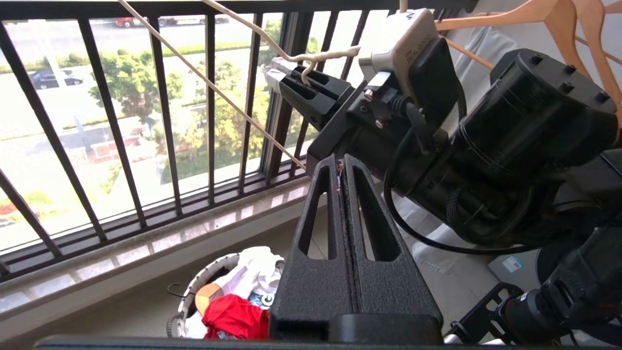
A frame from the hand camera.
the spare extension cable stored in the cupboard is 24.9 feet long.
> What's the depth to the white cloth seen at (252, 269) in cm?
It's roughly 113.1 cm from the lens.
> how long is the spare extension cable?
24.9 feet
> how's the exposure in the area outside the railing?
it's very bright and looks washed out compared with the indoor side.
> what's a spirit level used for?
it's used to check whether a surface is perfectly horizontal or vertical.
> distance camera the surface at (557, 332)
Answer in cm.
57.7 cm.
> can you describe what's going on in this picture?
a black robot arm and gripper are in a balcony-like space with dark railings, and there's a basket of clothes on the floor. a rope and some wooden hangers are near the top. outside there are trees and a road with vehicles in bright daylight.
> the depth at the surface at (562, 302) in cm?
54.0 cm, roughly.
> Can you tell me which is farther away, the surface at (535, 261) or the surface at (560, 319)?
The surface at (535, 261) is further away.
